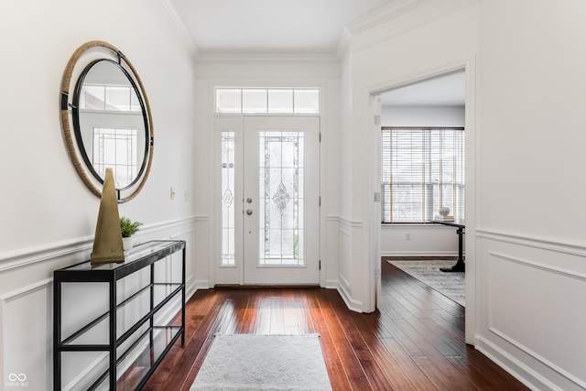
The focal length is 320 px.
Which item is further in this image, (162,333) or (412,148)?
(412,148)

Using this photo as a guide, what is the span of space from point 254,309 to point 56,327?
6.63 ft

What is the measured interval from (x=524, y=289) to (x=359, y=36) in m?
2.60

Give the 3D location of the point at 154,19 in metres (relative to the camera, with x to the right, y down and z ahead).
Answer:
(-1.12, -1.42, 2.62)

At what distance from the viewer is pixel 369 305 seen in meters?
3.15

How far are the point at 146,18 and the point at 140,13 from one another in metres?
0.10

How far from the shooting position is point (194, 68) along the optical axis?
3.90 m

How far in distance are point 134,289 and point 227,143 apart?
2190 mm

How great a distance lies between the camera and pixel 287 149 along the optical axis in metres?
4.00

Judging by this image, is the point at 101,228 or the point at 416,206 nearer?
the point at 101,228

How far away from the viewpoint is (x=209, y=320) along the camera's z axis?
294 cm

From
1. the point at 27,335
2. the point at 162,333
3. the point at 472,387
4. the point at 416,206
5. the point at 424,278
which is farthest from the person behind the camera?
the point at 416,206

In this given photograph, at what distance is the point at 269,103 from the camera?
4.01m

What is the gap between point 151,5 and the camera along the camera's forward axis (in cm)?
256

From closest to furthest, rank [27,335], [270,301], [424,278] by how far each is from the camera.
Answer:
[27,335] < [270,301] < [424,278]

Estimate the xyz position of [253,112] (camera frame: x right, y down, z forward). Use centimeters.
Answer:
(-49, -103, 400)

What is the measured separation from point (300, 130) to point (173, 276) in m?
2.19

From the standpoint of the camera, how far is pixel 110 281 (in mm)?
1472

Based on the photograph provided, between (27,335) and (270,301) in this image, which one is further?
(270,301)

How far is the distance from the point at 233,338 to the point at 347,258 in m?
1.50

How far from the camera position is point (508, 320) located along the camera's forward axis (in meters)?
2.13

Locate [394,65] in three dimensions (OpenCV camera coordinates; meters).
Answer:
(0.92, -1.18, 2.95)

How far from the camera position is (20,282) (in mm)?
1269
